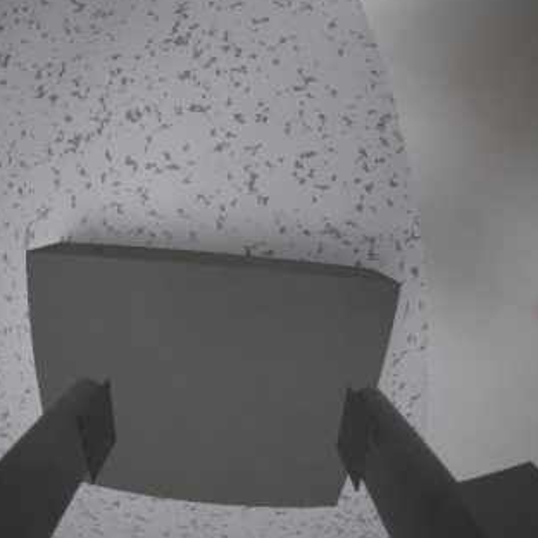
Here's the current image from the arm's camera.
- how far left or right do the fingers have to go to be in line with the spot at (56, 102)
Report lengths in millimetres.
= left by 114
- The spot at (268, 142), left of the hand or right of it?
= right
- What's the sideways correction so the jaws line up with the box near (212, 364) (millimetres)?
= left by 9
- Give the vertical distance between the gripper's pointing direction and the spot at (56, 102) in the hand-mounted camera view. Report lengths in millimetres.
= up by 148
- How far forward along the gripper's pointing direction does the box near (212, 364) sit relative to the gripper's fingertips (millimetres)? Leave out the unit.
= 72
